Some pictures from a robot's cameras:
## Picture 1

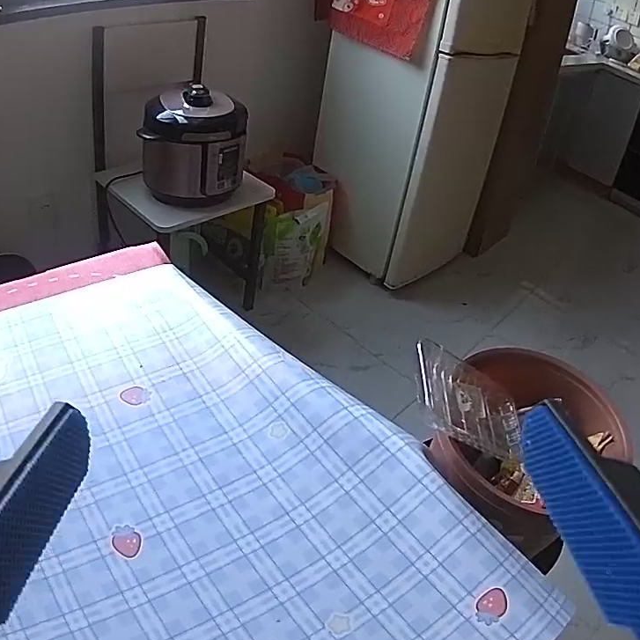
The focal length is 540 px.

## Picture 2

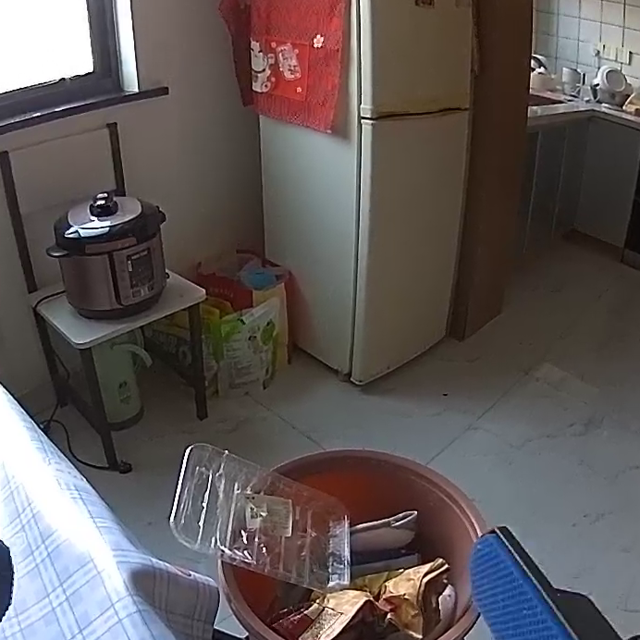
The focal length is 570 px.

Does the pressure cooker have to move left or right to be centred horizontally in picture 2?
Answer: right
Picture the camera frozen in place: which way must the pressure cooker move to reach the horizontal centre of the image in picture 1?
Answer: right
